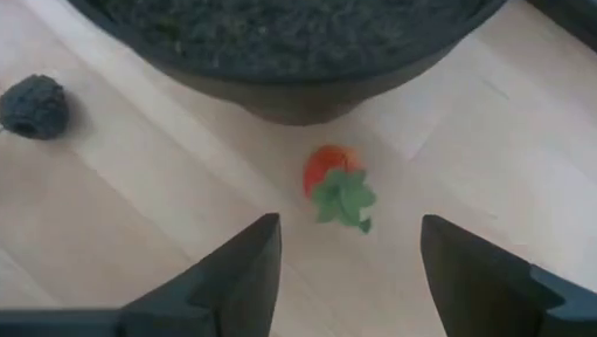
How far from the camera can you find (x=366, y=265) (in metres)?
0.160

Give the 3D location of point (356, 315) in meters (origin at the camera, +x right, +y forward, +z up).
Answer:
(0.025, 0.157, -0.061)

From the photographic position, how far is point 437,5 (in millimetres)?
89

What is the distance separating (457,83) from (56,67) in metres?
0.185

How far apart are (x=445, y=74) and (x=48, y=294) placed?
0.651ft

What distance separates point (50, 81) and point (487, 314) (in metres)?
0.185

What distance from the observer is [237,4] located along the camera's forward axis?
0.301 ft

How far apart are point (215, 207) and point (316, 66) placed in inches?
3.84

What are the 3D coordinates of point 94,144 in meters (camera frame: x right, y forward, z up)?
(-0.091, 0.174, 0.011)

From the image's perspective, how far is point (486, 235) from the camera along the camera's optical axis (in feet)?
0.525

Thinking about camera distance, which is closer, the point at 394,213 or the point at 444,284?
the point at 444,284

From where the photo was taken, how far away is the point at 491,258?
0.073 meters

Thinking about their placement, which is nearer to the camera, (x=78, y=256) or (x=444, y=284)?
(x=444, y=284)

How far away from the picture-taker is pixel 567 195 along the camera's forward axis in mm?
161

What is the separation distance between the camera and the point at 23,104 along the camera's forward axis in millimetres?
159

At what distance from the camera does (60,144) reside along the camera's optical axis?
0.574 ft

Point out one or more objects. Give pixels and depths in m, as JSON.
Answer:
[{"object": "small strawberry", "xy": [333, 180], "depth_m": 0.150}, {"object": "plant pot", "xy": [286, 34], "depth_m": 0.090}]
